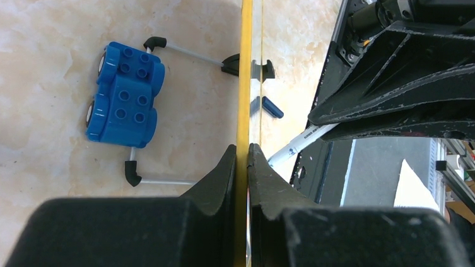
(1) Would sliding the blue block @ (x=122, y=123) rightward in the image start closing the horizontal gap to the white marker @ (x=315, y=131)?
(A) no
(B) yes
Solution: (B) yes
(2) For the blue block @ (x=122, y=123) to have a larger x coordinate than the white marker @ (x=315, y=131), which way must the x-axis increase across the image: right or left?
(A) left
(B) right
Solution: (A) left
